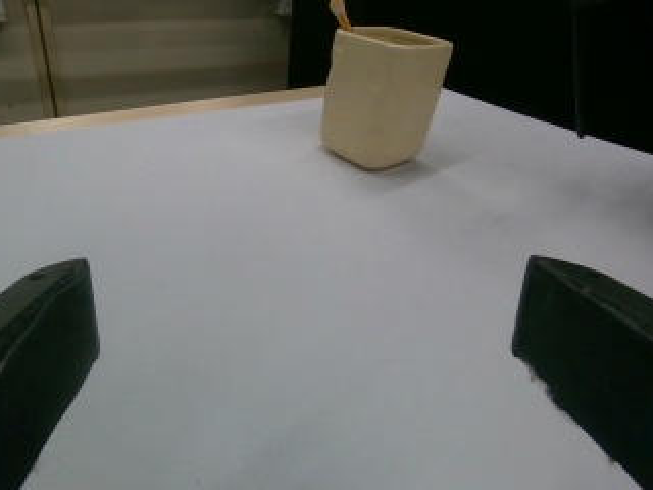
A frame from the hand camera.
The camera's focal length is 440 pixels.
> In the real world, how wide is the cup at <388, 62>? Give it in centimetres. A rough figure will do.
Roughly 10 centimeters.
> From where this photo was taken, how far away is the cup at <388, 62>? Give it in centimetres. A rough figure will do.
Maybe 35 centimeters.
